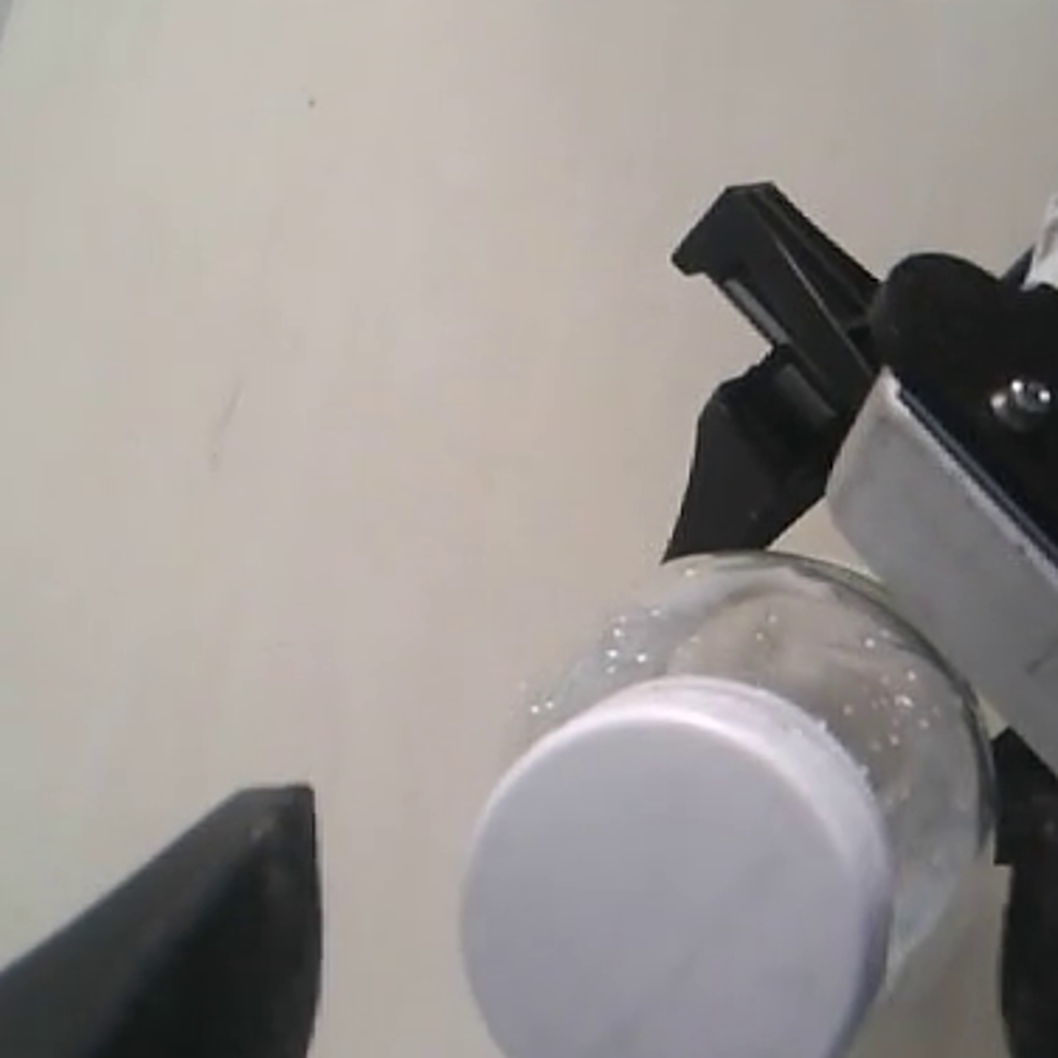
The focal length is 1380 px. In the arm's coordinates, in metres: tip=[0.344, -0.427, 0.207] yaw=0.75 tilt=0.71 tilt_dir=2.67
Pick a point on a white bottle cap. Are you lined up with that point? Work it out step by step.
White bottle cap: pixel (671, 915)
Going straight down, the gripper lands at: (713, 900)
Gap right in the image: about -0.004 m
Gap up in the image: about -0.002 m
Image right, in the arm's axes = (cos(yaw), sin(yaw)) = (cos(0.75), sin(0.75)) = (0.732, 0.682)
Image up, in the arm's axes = (-sin(yaw), cos(yaw)) = (-0.682, 0.732)
Move = gap right * image right + gap up * image up = -0.004 * (0.732, 0.682) + (-0.002) * (-0.682, 0.732) = (-0.002, -0.004) m
Target = tip + move = (0.344, -0.427) + (-0.002, -0.004) = (0.342, -0.431) m
Length of the move = sqrt((-0.002)^2 + (-0.004)^2) = 0.004 m
Lined up (within 0.02 m)? 0.004 < 0.02, so yes
